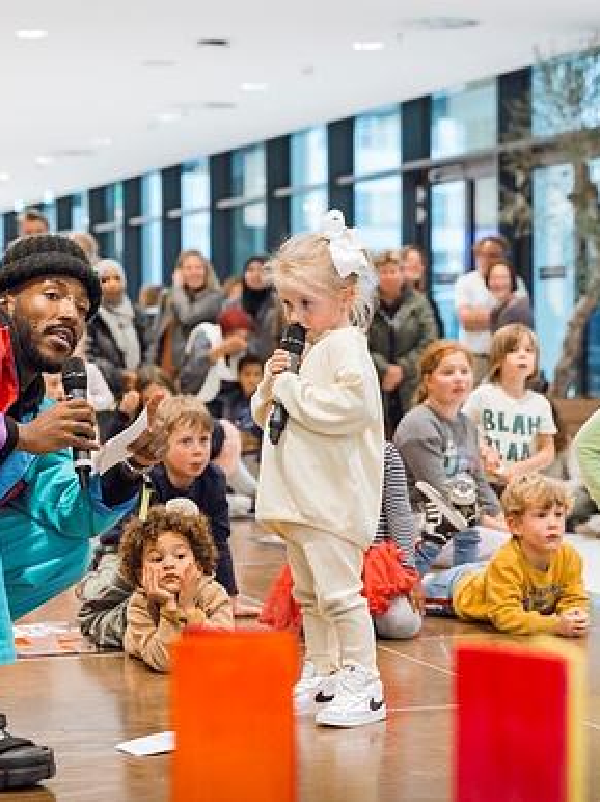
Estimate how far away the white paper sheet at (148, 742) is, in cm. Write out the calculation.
Edges: (116, 749), (174, 736)
Real span ≈ 11.9 cm
Span in pixels = sqrt((174 - 116)^2 + (749 - 736)^2) = 59 px
Focal length ≈ 2020 px
Depth = focal length * real span / span in pixels = 2020 * 11.9 / 59 = 407.4 cm
